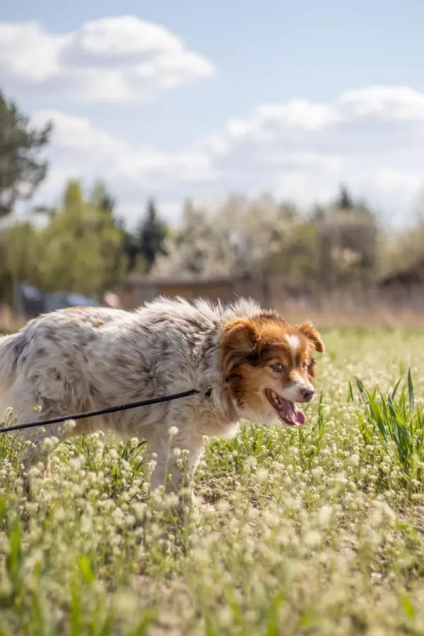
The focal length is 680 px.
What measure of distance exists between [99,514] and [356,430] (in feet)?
9.18

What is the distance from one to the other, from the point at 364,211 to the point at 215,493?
50492 mm

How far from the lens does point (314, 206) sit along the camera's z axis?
5756 cm

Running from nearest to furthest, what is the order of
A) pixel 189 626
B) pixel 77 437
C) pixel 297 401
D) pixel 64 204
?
pixel 189 626 → pixel 297 401 → pixel 77 437 → pixel 64 204

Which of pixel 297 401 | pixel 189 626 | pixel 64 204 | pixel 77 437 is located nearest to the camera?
pixel 189 626

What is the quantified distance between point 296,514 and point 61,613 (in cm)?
191

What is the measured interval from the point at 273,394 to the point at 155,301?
57.7 inches

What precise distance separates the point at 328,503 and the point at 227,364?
4.19 feet

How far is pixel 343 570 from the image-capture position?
3.51 meters

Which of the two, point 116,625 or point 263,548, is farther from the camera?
point 263,548

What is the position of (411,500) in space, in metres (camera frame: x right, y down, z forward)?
(1.47, 1.34, 5.02)

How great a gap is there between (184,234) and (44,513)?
6404cm

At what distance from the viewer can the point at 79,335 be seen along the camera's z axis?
5.35m

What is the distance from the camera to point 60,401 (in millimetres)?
5246

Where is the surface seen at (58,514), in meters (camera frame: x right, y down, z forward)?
(-0.84, 1.07, 3.72)

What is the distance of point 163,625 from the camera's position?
323 centimetres

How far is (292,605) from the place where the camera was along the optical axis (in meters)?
3.28

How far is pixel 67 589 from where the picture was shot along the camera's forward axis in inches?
131

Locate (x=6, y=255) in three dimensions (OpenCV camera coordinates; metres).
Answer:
(-10.60, -3.23, 35.22)

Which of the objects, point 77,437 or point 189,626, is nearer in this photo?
point 189,626

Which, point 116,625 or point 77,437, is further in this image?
point 77,437

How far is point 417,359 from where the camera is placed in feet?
34.6

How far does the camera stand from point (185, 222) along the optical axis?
67000 mm
